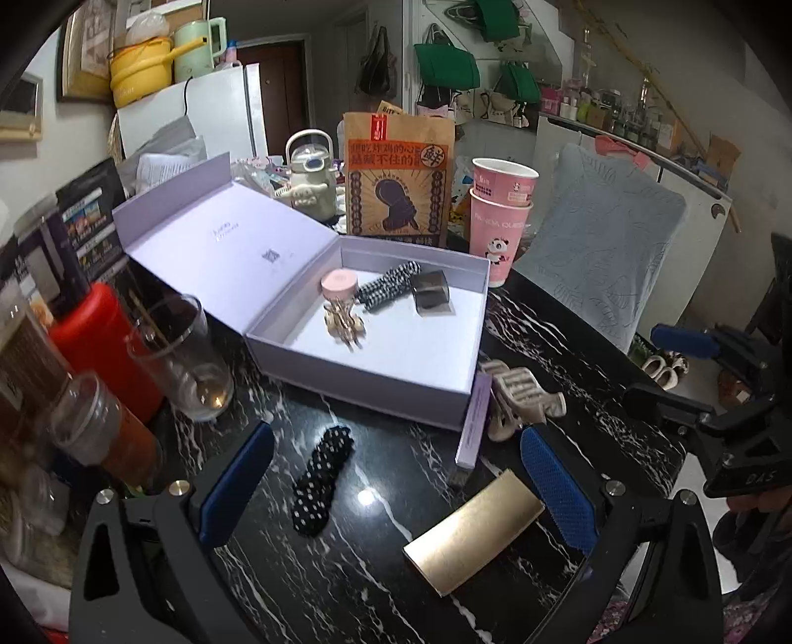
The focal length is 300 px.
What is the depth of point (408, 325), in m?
0.373
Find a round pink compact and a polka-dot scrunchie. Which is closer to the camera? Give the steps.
Round pink compact: at (339, 285), depth ≈ 39.7 cm
Polka-dot scrunchie: at (315, 488), depth ≈ 21.4 cm
Compare the depths: 21.4 < 39.7
Closer: polka-dot scrunchie
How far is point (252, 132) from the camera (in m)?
0.801
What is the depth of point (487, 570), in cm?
17.9
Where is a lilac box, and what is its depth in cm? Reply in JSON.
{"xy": [229, 246], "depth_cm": 33.2}
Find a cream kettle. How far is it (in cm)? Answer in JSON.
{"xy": [309, 193], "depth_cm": 52.6}
